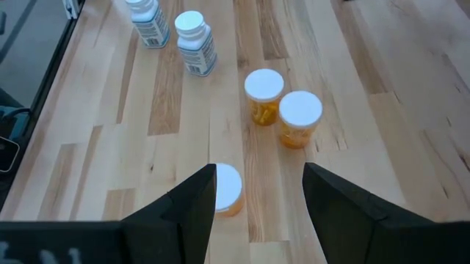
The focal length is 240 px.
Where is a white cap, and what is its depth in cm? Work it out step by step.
Location: (263, 81)
Edges: (244, 85), (283, 85)
Span in the image = 283 - 244 = 39 px
True span ~ 4.4 cm
Distance from the camera = focal length * true span / span in the image = 240 * 4.4 / 39 = 27.1 cm
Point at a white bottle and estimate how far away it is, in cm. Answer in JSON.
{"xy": [193, 29], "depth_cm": 31.2}
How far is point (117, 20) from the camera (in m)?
0.474
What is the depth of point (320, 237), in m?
0.089
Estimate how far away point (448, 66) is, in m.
0.338
